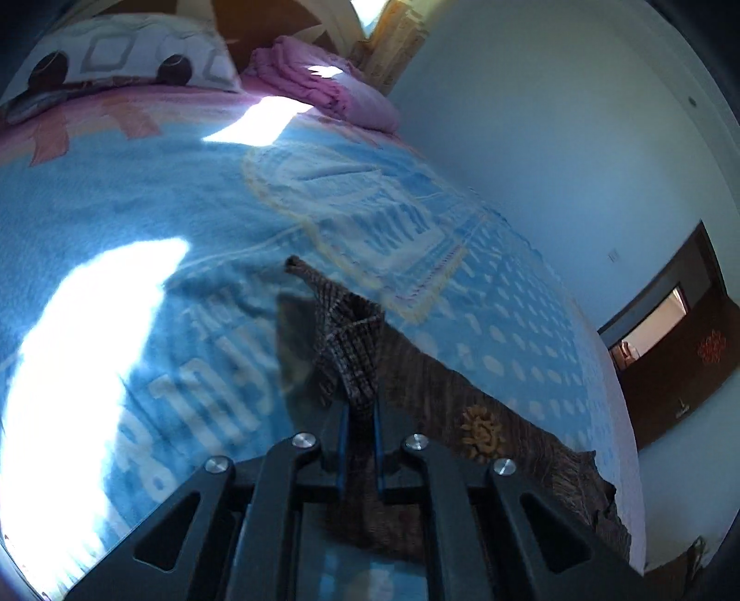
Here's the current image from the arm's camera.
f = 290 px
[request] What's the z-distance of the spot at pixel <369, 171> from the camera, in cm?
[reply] Close to 43.5 cm.
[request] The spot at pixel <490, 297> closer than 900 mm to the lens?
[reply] yes
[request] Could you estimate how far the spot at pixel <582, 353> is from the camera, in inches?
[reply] 21.3 in.
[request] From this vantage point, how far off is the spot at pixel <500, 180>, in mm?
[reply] 1773 mm or so.
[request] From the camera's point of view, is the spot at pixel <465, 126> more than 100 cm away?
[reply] yes
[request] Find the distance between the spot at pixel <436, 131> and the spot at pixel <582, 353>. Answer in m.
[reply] The distance is about 1.977 m.
